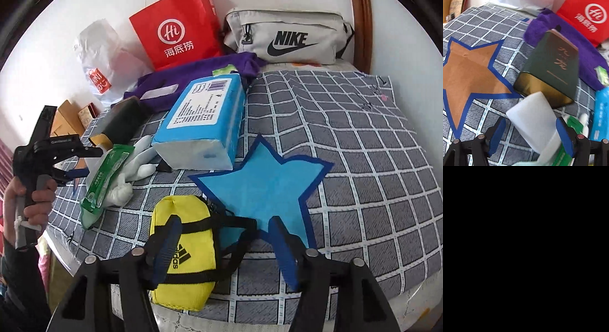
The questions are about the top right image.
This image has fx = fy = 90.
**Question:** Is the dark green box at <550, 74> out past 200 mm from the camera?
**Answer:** no

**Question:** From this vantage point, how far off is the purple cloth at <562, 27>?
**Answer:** 285 mm

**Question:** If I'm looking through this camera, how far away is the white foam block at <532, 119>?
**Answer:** 101 mm

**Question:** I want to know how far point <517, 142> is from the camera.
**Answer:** 114 mm

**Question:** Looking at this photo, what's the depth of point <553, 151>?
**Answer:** 93 mm

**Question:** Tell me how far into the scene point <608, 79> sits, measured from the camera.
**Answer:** 242 mm

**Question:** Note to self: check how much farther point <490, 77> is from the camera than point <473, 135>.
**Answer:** 42 mm

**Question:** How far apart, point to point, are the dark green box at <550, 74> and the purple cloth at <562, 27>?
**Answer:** 292 mm

